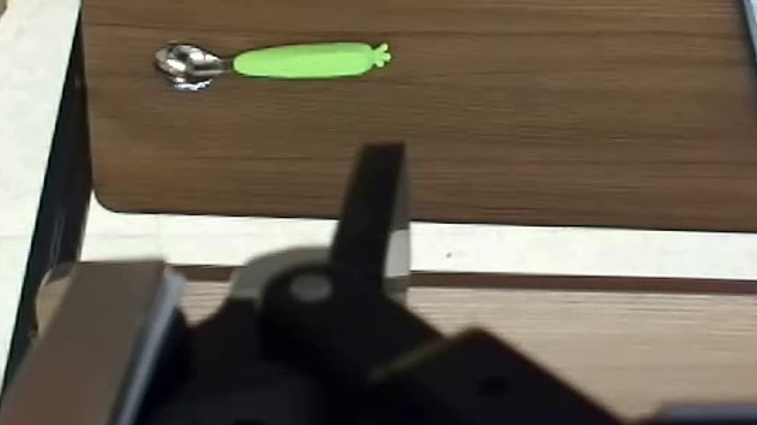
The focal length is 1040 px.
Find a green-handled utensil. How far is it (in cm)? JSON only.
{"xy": [335, 60], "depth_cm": 66.0}
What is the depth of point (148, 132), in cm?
68.0
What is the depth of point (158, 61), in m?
0.654
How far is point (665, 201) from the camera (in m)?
0.747
